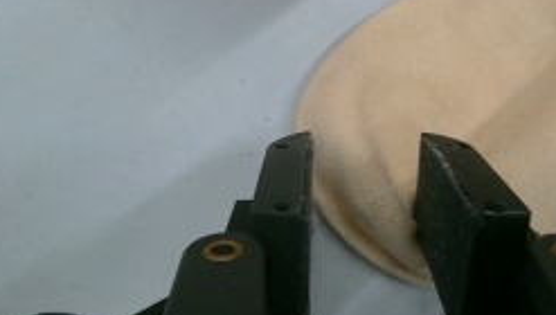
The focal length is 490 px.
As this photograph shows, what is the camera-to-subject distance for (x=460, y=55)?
0.131m

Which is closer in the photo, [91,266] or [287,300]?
[287,300]

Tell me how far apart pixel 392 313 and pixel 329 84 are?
57mm

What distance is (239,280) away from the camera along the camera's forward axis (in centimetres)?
6.5

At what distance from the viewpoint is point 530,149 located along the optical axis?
100 mm

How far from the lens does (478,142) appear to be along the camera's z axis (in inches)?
4.16

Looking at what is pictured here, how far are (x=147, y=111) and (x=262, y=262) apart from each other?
61 millimetres

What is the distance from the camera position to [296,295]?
0.243 feet

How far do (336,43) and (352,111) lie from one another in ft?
0.077

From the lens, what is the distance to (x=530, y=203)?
9.7 centimetres

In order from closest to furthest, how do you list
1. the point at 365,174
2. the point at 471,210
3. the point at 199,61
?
the point at 471,210
the point at 365,174
the point at 199,61

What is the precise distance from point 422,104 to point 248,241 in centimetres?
6.0

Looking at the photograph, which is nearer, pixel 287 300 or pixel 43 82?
pixel 287 300

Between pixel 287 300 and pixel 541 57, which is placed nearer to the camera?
pixel 287 300

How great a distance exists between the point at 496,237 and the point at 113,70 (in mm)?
93

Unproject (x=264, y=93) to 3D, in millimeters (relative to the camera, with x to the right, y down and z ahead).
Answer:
(-3, -16, 122)

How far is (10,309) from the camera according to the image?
0.098 metres

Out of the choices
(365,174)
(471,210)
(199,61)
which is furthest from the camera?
(199,61)

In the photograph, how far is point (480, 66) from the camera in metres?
0.129

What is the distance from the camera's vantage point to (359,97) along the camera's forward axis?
0.120 meters

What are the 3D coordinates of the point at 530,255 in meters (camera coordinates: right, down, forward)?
(0.036, 0.014, 0.067)

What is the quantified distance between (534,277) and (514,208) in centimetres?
1.0

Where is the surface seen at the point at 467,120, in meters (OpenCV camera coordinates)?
(0.044, -0.009, 0.110)
